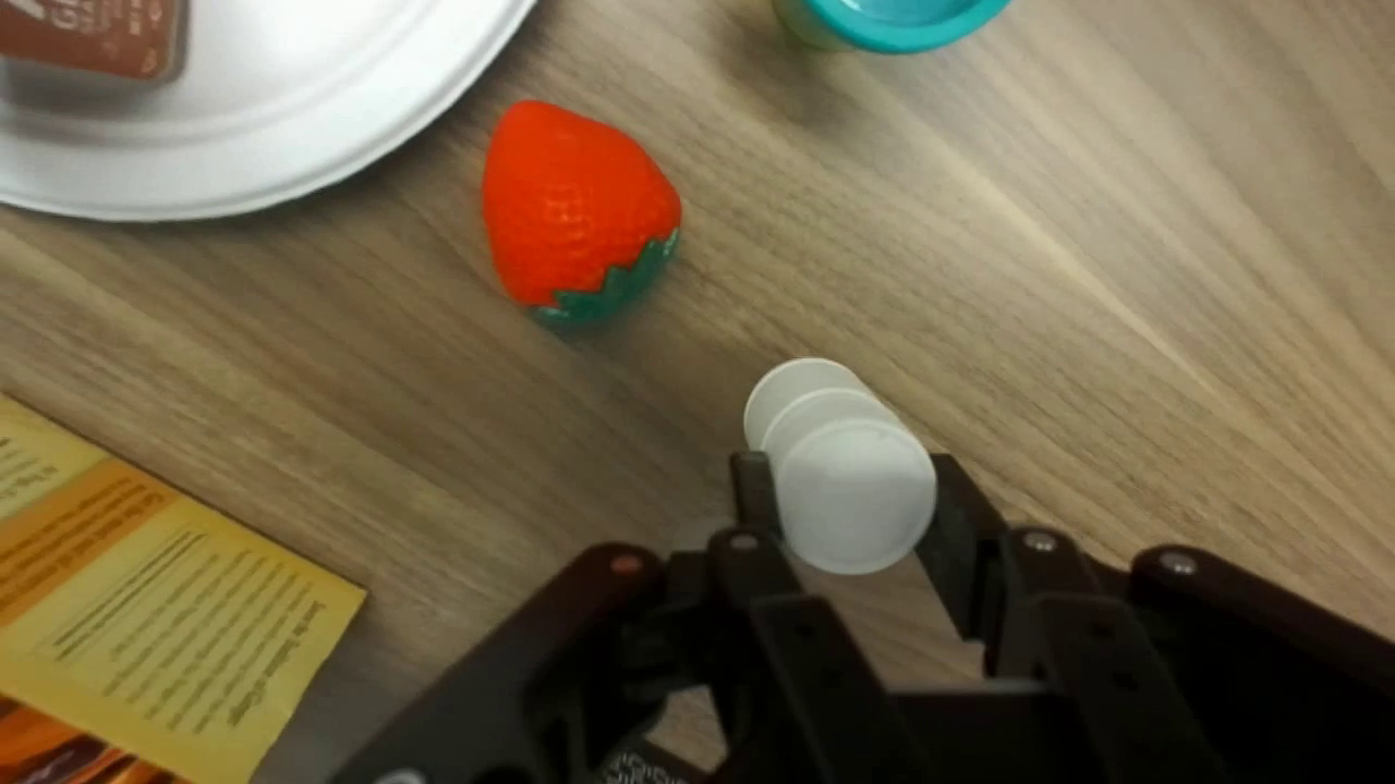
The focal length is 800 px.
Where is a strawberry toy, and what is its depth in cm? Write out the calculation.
Position in the image: (578, 201)
Edge pixels: (482, 189), (668, 260)
Apparent size = √((668 − 482)² + (260 − 189)²) = 199 px
Real size ≈ 4.3 cm
Distance = focal length × real size / apparent size = 800 × 4.3 / 199 = 17.3 cm
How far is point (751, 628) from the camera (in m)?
0.098
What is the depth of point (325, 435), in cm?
22.0
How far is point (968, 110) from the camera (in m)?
0.207
